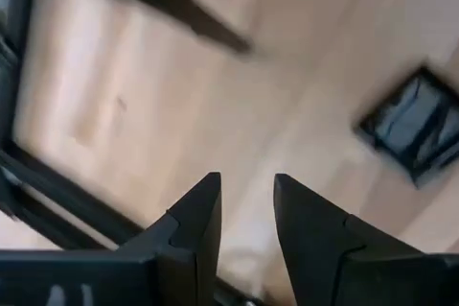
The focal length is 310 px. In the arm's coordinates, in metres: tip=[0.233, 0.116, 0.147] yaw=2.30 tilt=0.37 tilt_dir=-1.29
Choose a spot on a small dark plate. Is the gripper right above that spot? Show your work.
Small dark plate: at (424, 127)
Spot straight below the gripper: (297, 127)
Error right in the image ≈ 0.086 m
Error up in the image ≈ 0.006 m
Image right, in the arm's axes = (cos(yaw), sin(yaw)) = (cos(2.30), sin(2.30)) = (-0.666, 0.746)
Image up, in the arm's axes = (-sin(yaw), cos(yaw)) = (-0.746, -0.666)
Move = error right × image right + error up × image up = 0.086 × (-0.666, 0.746) + 0.006 × (-0.746, -0.666) = (-0.062, 0.060) m
Target = tip + move = (0.233, 0.116) + (-0.062, 0.060) = (0.171, 0.176) m
Distance to move = √((-0.062)² + 0.060²) = 0.086 m
Lined up (within 0.02 m)? 0.086 ≥ 0.02, so no
